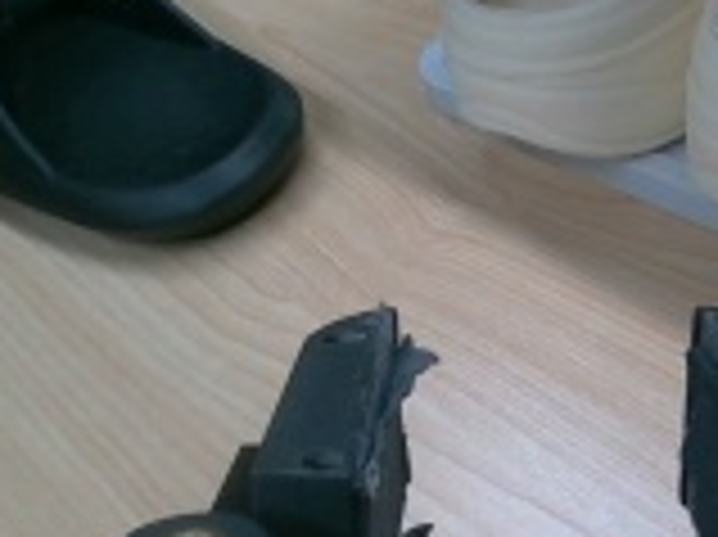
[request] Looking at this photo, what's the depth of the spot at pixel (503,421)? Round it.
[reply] Around 0.25 m.
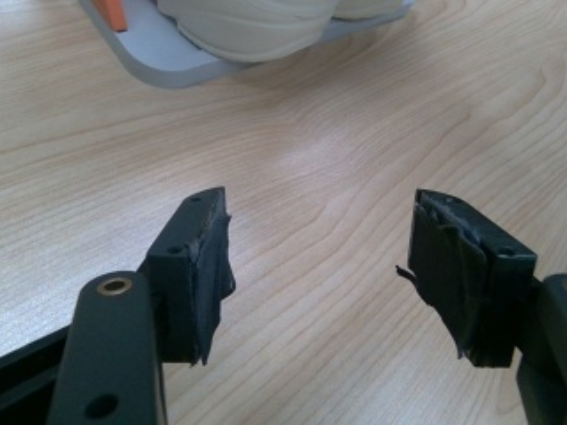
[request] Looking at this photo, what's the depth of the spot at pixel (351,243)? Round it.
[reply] Around 0.19 m.
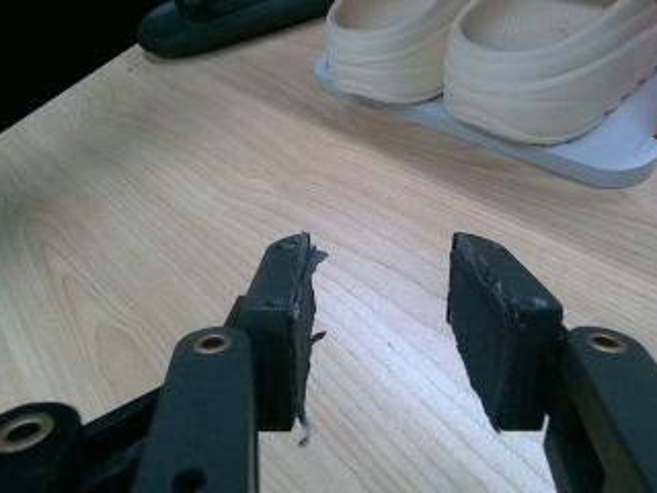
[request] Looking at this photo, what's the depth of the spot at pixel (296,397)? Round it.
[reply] Around 0.08 m.
